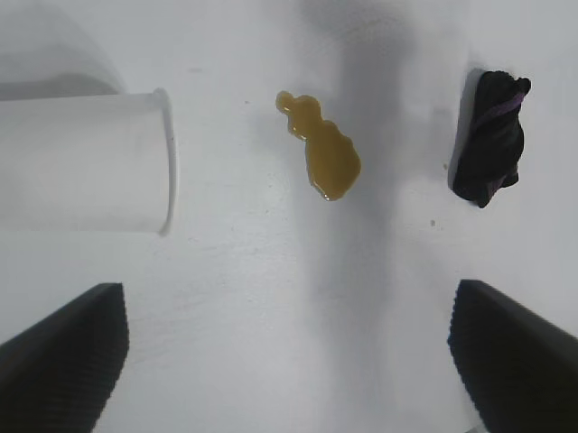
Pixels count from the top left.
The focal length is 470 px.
**Taking 6 centimetres as the threshold, is the surface at (79, 344) beyond it from the camera?**
yes

**Can you tell me whether the surface at (132, 357) or the surface at (335, 291) is closer to the camera? Use a full sentence.**
Between the surface at (132, 357) and the surface at (335, 291), the one closer to the camera is the surface at (132, 357).

**How far into the scene is the surface at (355, 177), counting from the camera? Use a full sentence.**
The surface at (355, 177) appears at a camera distance of 33 centimetres.

**How big is the depth gap between the surface at (322, 389) and the surface at (59, 104)? Use a full sentence.**
With the surface at (59, 104) set to zero depth, the surface at (322, 389) sits at 12 centimetres.

